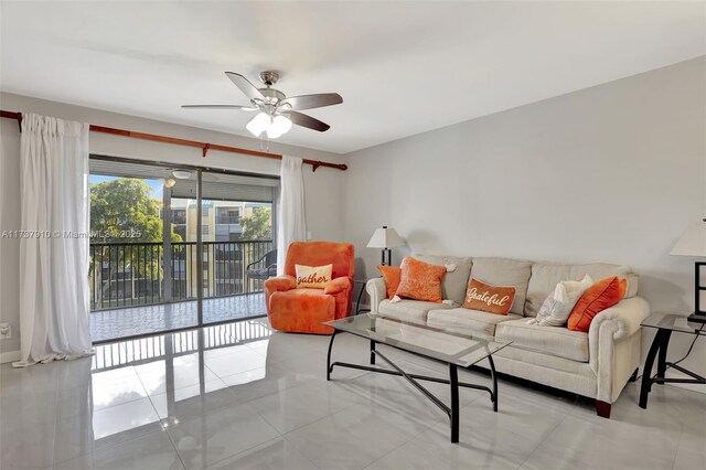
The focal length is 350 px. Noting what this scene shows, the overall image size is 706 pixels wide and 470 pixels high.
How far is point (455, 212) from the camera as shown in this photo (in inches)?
158

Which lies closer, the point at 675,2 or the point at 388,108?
the point at 675,2

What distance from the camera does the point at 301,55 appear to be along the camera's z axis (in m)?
2.46

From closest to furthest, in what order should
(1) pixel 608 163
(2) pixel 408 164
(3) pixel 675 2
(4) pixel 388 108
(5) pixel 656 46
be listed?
(3) pixel 675 2 → (5) pixel 656 46 → (1) pixel 608 163 → (4) pixel 388 108 → (2) pixel 408 164

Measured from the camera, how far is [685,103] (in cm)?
257

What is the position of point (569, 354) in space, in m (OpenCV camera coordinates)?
(1.44, 0.80, 2.30)

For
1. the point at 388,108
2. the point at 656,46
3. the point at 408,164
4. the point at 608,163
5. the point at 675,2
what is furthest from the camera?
the point at 408,164

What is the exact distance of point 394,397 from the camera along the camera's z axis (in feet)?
8.09

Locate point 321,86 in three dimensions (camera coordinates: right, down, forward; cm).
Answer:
(-27, -129, 301)

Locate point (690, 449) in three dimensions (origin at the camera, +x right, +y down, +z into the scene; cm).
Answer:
(182, 116, 187)

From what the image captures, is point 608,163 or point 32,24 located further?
point 608,163

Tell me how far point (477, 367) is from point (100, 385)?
3027mm

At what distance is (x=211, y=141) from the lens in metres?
4.30

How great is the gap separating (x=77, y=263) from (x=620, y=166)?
196 inches

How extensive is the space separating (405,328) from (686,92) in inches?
108

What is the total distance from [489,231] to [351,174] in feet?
8.05

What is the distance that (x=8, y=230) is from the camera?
10.4 feet

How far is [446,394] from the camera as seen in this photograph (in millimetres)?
2508

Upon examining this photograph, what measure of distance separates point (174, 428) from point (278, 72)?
2.56 metres

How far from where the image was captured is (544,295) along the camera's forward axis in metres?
2.98

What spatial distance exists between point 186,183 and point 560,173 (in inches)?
163

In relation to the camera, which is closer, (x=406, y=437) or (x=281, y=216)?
(x=406, y=437)

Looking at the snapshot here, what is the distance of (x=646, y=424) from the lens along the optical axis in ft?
6.93
